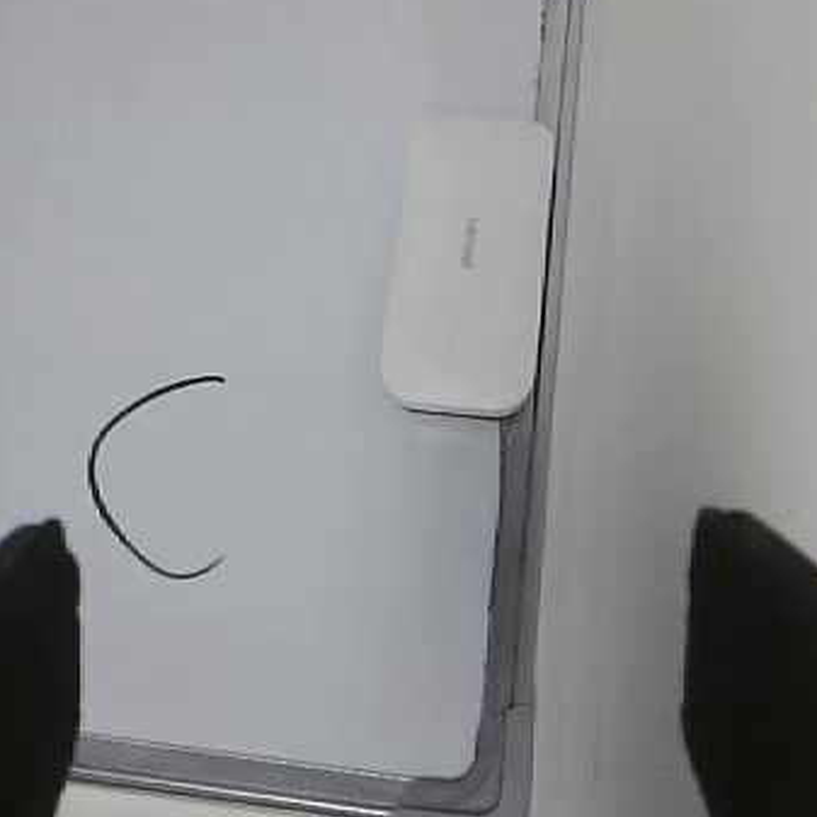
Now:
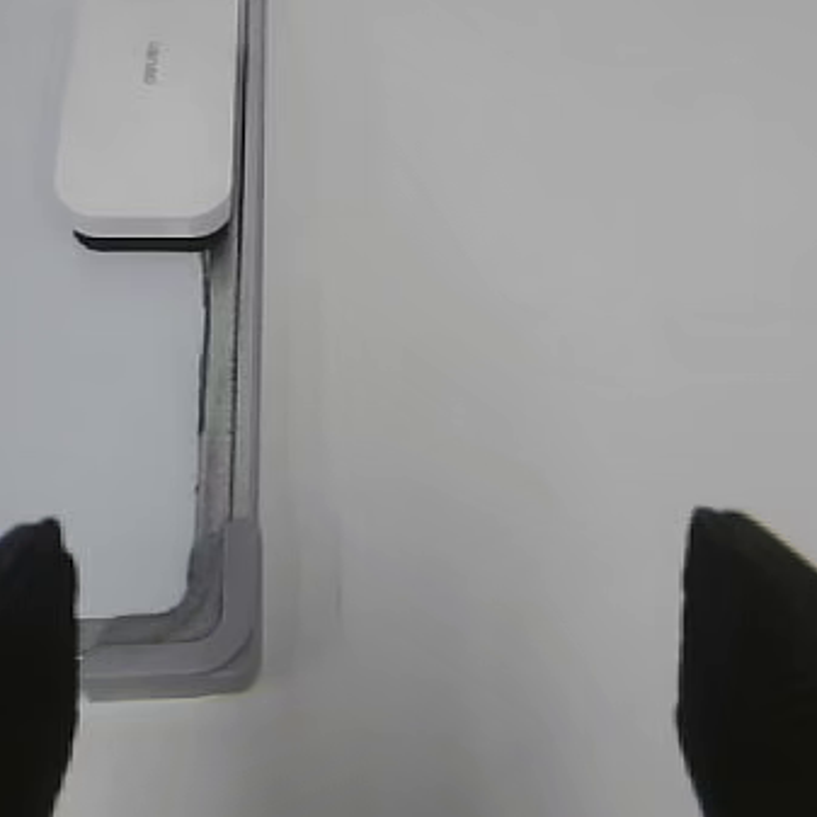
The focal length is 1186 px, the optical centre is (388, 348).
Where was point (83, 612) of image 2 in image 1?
[391, 768]
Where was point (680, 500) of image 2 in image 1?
out of view
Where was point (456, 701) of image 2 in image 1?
out of view
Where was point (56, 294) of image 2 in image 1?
[376, 454]
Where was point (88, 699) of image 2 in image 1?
out of view
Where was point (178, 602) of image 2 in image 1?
[464, 771]
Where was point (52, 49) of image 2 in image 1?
[377, 177]
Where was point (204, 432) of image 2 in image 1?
[494, 611]
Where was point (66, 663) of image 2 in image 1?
on the gripper
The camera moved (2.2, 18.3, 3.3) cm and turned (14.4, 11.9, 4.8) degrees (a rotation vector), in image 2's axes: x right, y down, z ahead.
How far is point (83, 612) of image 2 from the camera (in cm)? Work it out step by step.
Match in image 1: (391, 768)
Lens distortion: small
With the camera's turn undone = (391, 768) rotated by (-14.4, -11.9, -4.8) degrees = (178, 1168)
Disparity in y = 1168 − 612 = 556 px
Pixels from centre = 1168 − 348 = 820 px
Depth = (focal length × move down − pixels from centre × move ahead) / disparity = (1186 × 18.3 − 820 × 3.3) / 556 = (21703.8 − 2706) / 556 = 18997.8 / 556 = 34.2 cm
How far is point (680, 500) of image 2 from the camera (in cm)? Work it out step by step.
Match in image 1: out of view, so can't triangulate
Depth ≈ 38.9 cm
